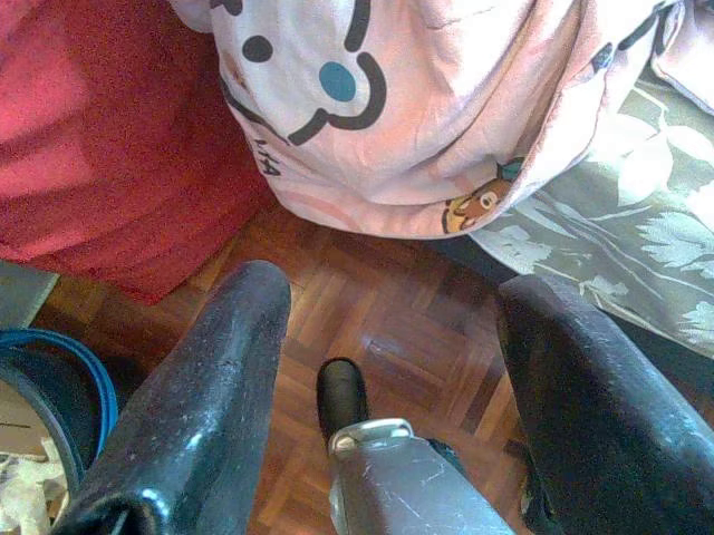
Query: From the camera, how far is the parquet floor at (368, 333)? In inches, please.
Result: The image puts the parquet floor at (368, 333) at a depth of 27 in.
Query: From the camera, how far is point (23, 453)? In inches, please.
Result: The image puts point (23, 453) at a depth of 20 in.
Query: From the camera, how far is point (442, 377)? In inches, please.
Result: The image puts point (442, 377) at a depth of 27 in.
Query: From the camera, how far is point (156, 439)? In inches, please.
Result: The image puts point (156, 439) at a depth of 2 in.
